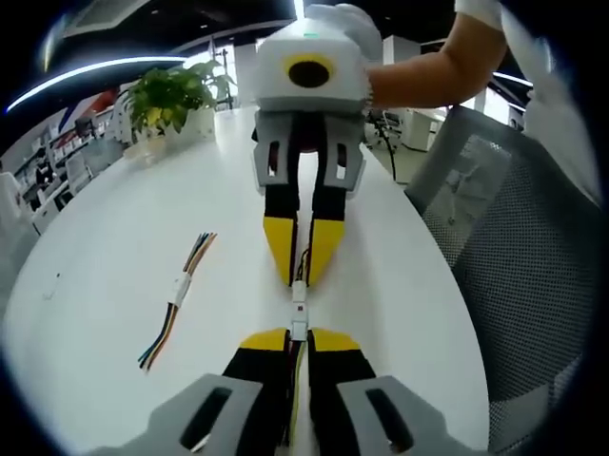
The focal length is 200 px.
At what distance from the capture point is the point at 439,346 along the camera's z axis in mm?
112

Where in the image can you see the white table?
[104,285]

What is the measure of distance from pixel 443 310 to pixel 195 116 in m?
0.720

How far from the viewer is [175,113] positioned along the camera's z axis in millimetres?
418

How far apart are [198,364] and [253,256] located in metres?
0.112

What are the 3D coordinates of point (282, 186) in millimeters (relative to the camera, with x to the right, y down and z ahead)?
(-14, -32, 133)

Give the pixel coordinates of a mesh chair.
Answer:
(515,276)

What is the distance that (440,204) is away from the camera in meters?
0.250

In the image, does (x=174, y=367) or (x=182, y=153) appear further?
(x=182, y=153)

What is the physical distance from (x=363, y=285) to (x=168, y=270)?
192mm

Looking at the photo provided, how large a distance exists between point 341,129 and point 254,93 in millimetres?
67

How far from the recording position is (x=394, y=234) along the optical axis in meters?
0.209

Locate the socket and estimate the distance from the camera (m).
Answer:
[300, 291], 0.137 m

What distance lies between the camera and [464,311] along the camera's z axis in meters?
0.130

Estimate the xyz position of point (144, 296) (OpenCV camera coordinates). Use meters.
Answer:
(-0.157, 0.062, 0.148)

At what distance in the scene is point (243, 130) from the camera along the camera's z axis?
617mm

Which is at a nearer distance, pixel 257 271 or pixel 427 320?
pixel 427 320

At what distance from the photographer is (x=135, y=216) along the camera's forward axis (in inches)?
10.13

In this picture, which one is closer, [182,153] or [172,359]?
[172,359]

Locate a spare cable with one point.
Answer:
(178,297)

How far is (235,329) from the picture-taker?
0.134m
